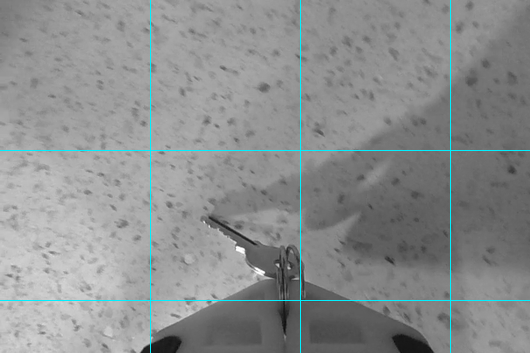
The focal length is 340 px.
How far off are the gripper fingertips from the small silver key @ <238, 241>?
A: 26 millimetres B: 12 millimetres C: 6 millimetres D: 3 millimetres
A
